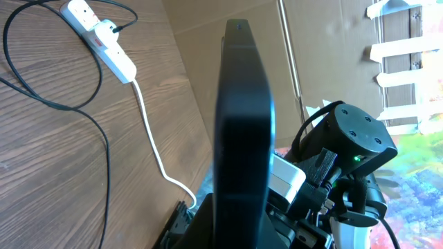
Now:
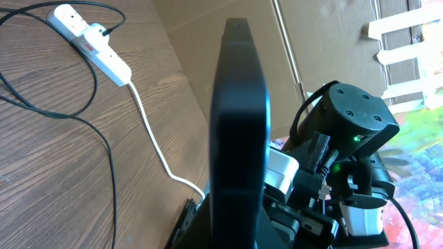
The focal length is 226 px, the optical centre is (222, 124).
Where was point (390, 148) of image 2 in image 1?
[381, 168]
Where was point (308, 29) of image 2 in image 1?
[312, 45]
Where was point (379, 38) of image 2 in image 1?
[380, 61]
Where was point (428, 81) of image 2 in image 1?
[423, 107]
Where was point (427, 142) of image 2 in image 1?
[418, 166]
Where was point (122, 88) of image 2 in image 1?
[126, 86]
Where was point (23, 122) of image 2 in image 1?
[27, 111]
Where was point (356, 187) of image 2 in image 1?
[351, 205]
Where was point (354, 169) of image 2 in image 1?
[350, 187]
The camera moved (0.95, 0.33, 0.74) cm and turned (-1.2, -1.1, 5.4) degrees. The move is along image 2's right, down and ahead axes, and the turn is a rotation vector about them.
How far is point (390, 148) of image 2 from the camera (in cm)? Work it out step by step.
In image 1: (381, 168)
Lens distortion: small
With the camera's turn undone = (381, 168) rotated by (1.2, 1.1, -5.4) degrees = (390, 148)
Shift in x = 390 - 390 = 0 px, too small to triangulate
Depth ≈ 97.7 cm
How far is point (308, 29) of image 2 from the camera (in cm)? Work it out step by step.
In image 1: (312, 45)
Lens distortion: small
With the camera's turn undone = (312, 45) rotated by (1.2, 1.1, -5.4) degrees = (310, 31)
Shift in x = 310 - 308 = 2 px, too small to triangulate
Depth ≈ 83.9 cm
